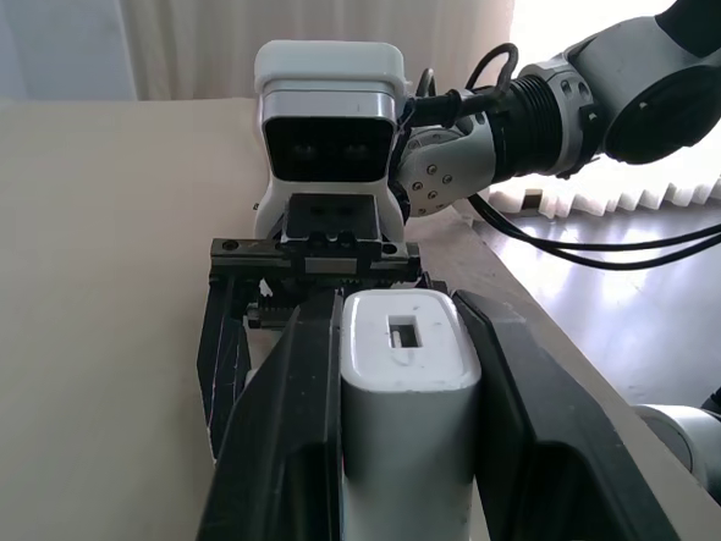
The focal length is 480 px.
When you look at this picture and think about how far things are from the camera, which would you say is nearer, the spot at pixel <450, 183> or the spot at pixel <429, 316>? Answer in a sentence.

The spot at pixel <429, 316> is closest.

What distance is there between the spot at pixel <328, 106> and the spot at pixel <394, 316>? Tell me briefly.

Just about 8.4 centimeters.

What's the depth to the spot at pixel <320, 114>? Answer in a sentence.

It's roughly 14.5 centimeters from the lens.

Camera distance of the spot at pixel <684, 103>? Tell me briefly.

Estimated at 25.4 centimeters.

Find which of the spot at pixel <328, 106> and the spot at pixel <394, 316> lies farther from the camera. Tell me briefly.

The spot at pixel <328, 106>.

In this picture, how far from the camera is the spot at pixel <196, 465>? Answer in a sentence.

It's roughly 16.1 centimeters from the lens.

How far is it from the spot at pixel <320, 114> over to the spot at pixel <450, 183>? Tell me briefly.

Roughly 14.4 centimeters.

